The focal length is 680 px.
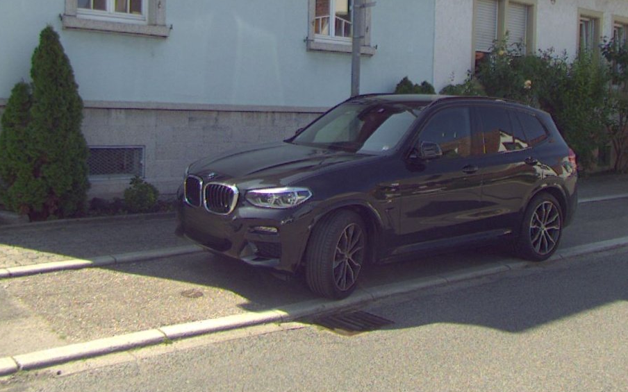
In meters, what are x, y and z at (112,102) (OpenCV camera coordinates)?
(-2.69, -1.19, 8.81)

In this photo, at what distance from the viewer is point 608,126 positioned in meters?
16.6

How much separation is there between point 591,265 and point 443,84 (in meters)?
6.57

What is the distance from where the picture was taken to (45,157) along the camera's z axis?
761 centimetres

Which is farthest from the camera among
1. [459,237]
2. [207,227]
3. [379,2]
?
[379,2]

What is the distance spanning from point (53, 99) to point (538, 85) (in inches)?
415

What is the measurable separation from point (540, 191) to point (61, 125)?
542cm

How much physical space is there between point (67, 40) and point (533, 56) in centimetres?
960

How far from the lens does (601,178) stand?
14666 millimetres

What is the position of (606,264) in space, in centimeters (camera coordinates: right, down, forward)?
(300, 66, 749)

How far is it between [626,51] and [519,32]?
4.61 m

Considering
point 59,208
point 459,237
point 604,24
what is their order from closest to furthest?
point 459,237 → point 59,208 → point 604,24

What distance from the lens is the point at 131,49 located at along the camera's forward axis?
8950 mm

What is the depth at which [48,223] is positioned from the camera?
7.49 metres

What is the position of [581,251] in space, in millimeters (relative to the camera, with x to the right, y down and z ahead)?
(2940, 574, 8017)

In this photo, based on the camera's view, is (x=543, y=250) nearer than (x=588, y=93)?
Yes

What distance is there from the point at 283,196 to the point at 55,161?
138 inches

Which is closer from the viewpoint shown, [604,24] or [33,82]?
[33,82]

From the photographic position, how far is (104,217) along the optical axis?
316 inches

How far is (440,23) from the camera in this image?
1324cm

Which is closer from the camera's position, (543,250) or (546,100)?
(543,250)

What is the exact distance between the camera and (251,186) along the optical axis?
5585 mm

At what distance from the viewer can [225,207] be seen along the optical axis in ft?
19.0
